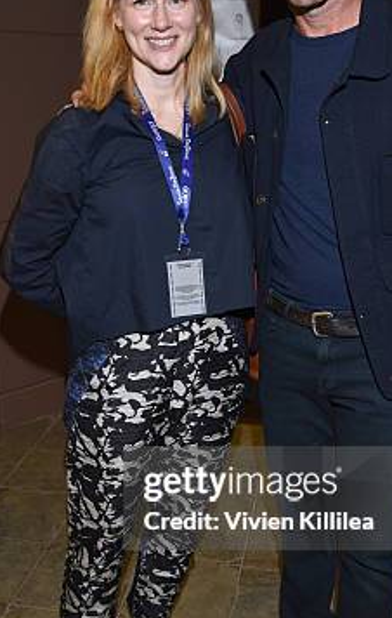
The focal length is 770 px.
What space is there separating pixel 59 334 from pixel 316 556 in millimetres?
2304

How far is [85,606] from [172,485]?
434 mm

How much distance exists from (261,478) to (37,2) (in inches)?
93.8

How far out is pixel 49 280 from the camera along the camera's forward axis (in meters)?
1.87

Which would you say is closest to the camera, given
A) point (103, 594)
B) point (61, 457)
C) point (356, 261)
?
point (356, 261)

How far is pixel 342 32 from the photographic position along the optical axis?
1761 millimetres

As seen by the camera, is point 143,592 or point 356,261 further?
point 143,592

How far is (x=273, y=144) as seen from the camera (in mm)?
1821

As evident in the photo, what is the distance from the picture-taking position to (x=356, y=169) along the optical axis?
65.8 inches

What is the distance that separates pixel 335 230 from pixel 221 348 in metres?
0.40

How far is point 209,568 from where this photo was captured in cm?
283

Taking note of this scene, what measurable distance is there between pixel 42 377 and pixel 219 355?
7.56 feet

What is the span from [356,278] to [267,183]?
1.07ft

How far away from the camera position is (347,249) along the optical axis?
66.6 inches

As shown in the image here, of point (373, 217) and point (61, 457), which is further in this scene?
point (61, 457)

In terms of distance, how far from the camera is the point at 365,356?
5.76 ft

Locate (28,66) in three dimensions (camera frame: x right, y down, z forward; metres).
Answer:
(-0.77, -1.12, 3.60)

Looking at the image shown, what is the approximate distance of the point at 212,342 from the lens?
1.86m

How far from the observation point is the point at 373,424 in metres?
1.77

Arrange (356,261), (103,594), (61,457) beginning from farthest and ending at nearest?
1. (61,457)
2. (103,594)
3. (356,261)

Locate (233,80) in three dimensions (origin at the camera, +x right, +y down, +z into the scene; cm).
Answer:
(10, -61, 207)

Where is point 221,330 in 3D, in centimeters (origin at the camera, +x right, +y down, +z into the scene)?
(6, 5, 187)

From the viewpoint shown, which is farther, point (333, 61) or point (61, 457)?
point (61, 457)
